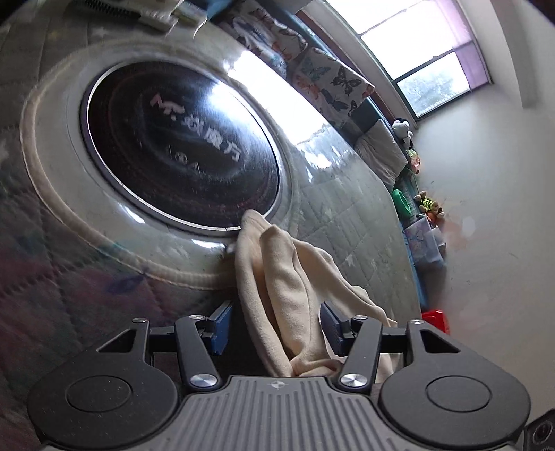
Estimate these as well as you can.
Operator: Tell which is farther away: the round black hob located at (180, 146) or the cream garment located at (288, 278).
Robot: The round black hob
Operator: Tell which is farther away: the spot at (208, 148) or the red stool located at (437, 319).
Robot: The red stool located at (437, 319)
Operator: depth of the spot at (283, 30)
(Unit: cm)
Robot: ~131.8 cm
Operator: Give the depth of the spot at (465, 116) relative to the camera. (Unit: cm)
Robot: ~219.9 cm
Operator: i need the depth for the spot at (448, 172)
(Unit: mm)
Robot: ~2235 mm
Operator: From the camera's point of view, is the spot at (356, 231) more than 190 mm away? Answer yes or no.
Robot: Yes
